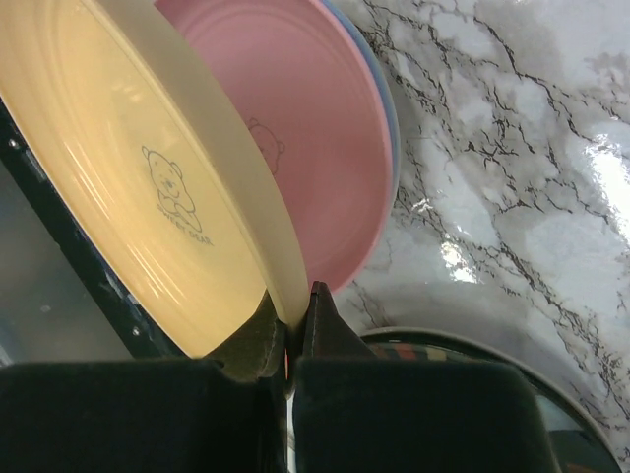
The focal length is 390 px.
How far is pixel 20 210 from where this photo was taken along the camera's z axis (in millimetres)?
460

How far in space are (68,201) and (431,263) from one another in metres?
0.22

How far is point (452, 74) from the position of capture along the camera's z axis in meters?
0.20

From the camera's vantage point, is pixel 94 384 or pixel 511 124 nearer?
pixel 94 384

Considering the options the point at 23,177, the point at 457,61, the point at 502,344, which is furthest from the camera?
the point at 23,177

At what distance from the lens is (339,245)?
23.4 cm

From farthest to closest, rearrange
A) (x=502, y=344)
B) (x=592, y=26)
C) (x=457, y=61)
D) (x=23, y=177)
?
(x=23, y=177) > (x=502, y=344) > (x=457, y=61) > (x=592, y=26)

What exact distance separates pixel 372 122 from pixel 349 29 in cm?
4.5

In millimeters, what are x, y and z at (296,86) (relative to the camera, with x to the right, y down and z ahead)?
(-12, -86, 218)

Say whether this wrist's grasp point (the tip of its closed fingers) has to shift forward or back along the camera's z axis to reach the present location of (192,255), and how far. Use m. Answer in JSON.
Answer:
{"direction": "forward", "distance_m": 0.044}

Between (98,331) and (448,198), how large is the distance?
465 mm

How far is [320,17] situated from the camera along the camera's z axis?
0.592 ft

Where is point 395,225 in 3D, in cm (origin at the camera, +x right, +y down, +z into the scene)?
(5.0, -0.9, 25.1)

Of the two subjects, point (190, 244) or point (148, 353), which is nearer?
point (190, 244)

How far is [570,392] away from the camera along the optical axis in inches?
9.53

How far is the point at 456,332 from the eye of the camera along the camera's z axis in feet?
0.86

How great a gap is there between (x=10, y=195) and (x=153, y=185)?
15.85 inches

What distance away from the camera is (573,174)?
19.5cm

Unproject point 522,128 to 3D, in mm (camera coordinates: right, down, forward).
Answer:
(105, -57, 198)

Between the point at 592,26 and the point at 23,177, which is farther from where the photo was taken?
the point at 23,177

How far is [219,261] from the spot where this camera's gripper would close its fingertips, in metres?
0.05

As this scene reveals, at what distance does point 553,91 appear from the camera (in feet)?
0.61

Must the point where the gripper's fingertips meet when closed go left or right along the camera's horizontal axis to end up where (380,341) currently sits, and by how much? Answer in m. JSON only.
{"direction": "right", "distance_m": 0.046}

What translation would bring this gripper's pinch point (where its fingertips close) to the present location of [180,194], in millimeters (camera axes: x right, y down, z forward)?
(-53, -38, 17)

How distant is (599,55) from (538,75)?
2.4 cm

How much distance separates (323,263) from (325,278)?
1.1cm

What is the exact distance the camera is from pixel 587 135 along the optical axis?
0.612 ft
